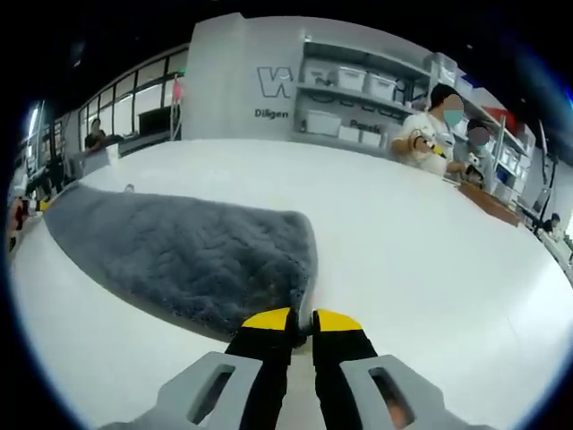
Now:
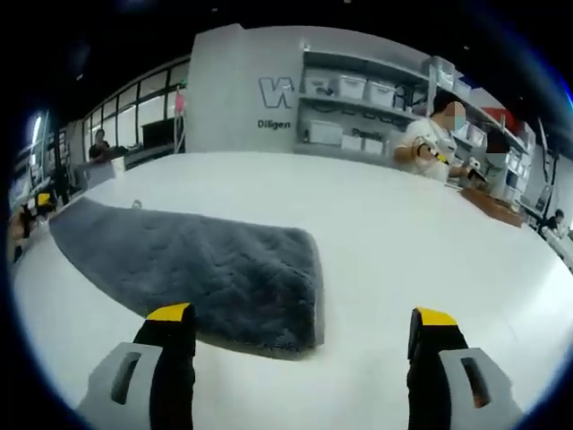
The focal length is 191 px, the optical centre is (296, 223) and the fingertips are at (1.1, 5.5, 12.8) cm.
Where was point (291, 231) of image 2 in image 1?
[288, 214]
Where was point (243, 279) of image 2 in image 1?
[234, 264]
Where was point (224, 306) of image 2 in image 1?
[214, 292]
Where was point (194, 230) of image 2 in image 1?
[187, 212]
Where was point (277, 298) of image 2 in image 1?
[271, 286]
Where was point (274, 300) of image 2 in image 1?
[267, 288]
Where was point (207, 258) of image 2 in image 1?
[197, 240]
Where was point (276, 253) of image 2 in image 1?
[270, 238]
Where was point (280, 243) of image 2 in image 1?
[275, 227]
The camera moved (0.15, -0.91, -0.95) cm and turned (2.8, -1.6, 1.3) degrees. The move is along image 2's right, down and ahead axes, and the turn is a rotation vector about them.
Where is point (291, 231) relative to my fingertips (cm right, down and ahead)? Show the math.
Match in image 1: (288, 214)
Lens distortion: small
Corrected for the turn = (288, 214) rotated by (-2.8, 1.6, -1.3) degrees = (293, 223)
Shift in y = 223 − 231 = -8 px, too small to triangulate
Estimated depth ≈ 23.5 cm
Right of the camera = (x − centre x) × depth ÷ focal length = (291 − 296) × 23.5 ÷ 191 = -0.6 cm
Down from the camera = (y − centre y) × depth ÷ focal length = (231 − 223) × 23.5 ÷ 191 = 1.0 cm
Offset = (right, down, depth) − fingertips = (-0.6, 1.0, 23.5) − (1.1, 5.5, 12.8) = (-1.7, -4.5, 10.7) cm
Between the fingers? no
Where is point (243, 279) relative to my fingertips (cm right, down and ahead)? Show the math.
Match in image 1: (234, 264)
Lens distortion: small
Corrected for the turn = (234, 264) rotated by (-2.8, 1.6, -1.3) degrees = (240, 275)
Shift in y = 275 − 279 = -4 px, too small to triangulate
Estimated depth ≈ 16.1 cm
Right of the camera ≈ -4.8 cm
Down from the camera ≈ 5.1 cm
Offset = (right, down, depth) − fingertips = (-4.8, 5.1, 16.1) − (1.1, 5.5, 12.8) = (-5.9, -0.4, 3.3) cm
Between the fingers? no
